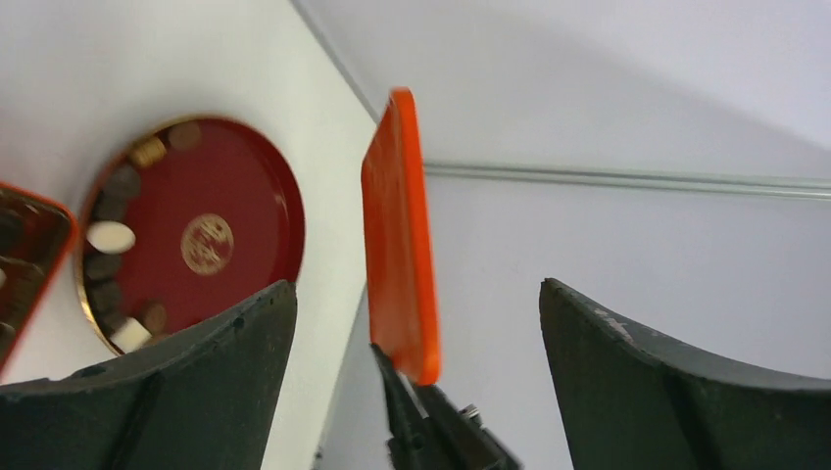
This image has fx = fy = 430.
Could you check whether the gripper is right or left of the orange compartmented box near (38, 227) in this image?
right
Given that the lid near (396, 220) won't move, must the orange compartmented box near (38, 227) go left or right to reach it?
right
